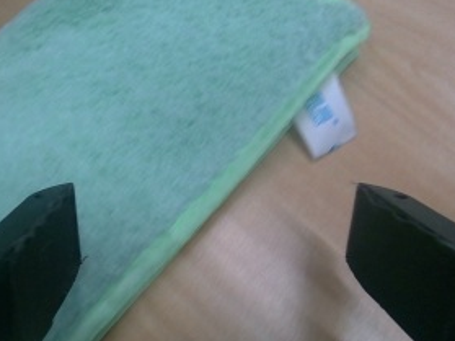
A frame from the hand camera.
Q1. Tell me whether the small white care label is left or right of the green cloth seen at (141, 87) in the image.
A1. right

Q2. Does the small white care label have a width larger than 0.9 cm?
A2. Yes

